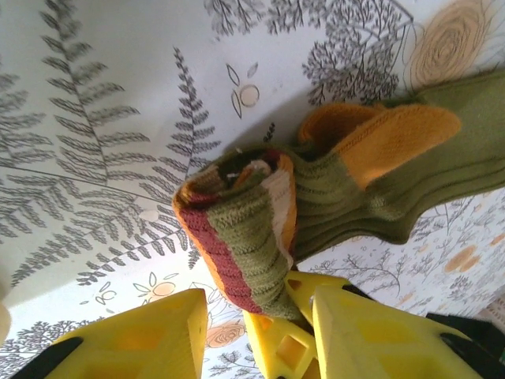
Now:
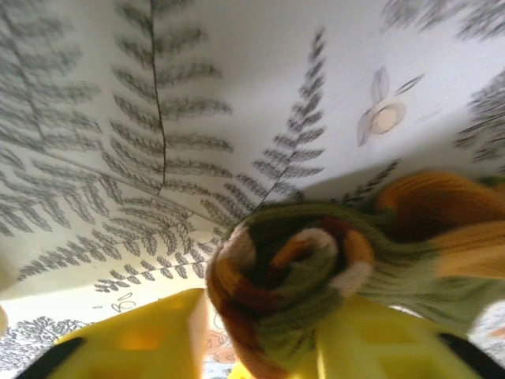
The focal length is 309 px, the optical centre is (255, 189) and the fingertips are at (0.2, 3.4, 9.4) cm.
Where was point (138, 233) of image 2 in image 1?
[99, 221]
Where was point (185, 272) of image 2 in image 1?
[147, 252]
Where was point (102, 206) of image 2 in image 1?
[66, 203]
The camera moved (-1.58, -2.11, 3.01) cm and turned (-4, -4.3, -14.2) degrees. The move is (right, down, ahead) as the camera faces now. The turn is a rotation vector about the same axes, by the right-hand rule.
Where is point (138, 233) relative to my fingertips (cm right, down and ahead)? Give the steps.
Match in image 1: (99, 221)
Lens distortion: small
Corrected for the turn = (99, 221) rotated by (4, 4.3, 14.2) degrees = (127, 164)
Shift in y = 164 - 233 = -69 px
Pixels from centre = 164 - 189 = -25 px
Depth = (focal length * move down - pixels from centre * move ahead) / shift = (309 * (-2.11) - (-25) * 3.01) / (-69) = (-651.99 - (-75.25)) / (-69) = -576.74 / (-69) = 8.4 cm
Right of the camera = (x - centre x) * depth / focal length = (138 - 255) * 8.4 / 309 = -3.2 cm
Down from the camera = (y - centre y) * depth / focal length = (233 - 189) * 8.4 / 309 = 1.2 cm
Offset = (right, down, depth) - fingertips = (-3.2, 1.2, 8.4) - (0.2, 3.4, 9.4) = (-3.4, -2.2, -1.0) cm
Between the fingers? no
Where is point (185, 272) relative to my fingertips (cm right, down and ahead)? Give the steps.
Match in image 1: (147, 252)
Lens distortion: small
Corrected for the turn = (147, 252) rotated by (4, 4.3, 14.2) degrees = (164, 204)
Shift in y = 204 - 272 = -68 px
Pixels from centre = 204 - 189 = 15 px
Depth = (focal length * move down - pixels from centre * move ahead) / shift = (309 * (-2.11) - 15 * 3.01) / (-68) = (-651.99 - 45.15) / (-68) = -697.14 / (-68) = 10.3 cm
Right of the camera = (x - centre x) * depth / focal length = (185 - 255) * 10.3 / 309 = -2.3 cm
Down from the camera = (y - centre y) * depth / focal length = (272 - 189) * 10.3 / 309 = 2.8 cm
Offset = (right, down, depth) - fingertips = (-2.3, 2.8, 10.3) - (0.2, 3.4, 9.4) = (-2.5, -0.6, 0.9) cm
Between the fingers? maybe
